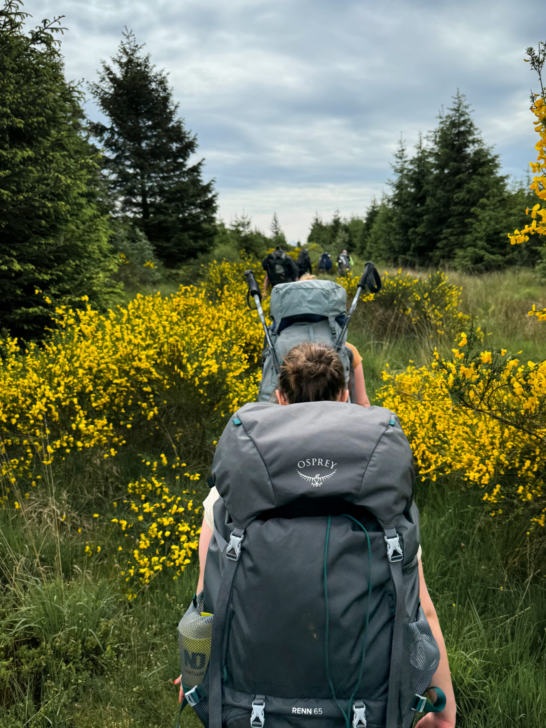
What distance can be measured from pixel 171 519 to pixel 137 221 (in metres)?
15.8

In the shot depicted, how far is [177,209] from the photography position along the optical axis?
17.6 m

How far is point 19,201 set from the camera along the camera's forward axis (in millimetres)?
5915

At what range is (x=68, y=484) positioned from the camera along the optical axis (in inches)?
152

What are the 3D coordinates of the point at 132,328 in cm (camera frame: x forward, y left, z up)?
(434, 121, 30)

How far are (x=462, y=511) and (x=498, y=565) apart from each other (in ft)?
1.58

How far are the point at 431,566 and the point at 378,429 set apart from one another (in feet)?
7.48

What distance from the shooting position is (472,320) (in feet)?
9.66

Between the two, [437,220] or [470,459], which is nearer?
[470,459]

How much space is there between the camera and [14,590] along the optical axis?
9.22ft

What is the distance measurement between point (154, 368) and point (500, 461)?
2.61 metres

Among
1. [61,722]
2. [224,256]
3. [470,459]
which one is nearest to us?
[61,722]

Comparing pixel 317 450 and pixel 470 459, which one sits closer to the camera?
pixel 317 450

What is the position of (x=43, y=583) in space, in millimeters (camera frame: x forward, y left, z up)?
(2916, 1354, -1295)

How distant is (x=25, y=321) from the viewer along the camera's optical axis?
6.40 metres

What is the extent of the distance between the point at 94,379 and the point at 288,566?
11.0 ft

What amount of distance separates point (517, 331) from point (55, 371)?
680 centimetres

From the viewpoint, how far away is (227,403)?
163 inches

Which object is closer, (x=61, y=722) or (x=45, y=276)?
(x=61, y=722)

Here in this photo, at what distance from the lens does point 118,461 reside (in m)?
4.20

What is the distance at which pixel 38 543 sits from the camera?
127 inches

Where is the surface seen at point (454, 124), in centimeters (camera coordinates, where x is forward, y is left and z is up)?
(1743, -638, 840)

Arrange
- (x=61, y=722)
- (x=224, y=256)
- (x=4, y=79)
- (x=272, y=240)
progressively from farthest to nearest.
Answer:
(x=272, y=240) → (x=224, y=256) → (x=4, y=79) → (x=61, y=722)
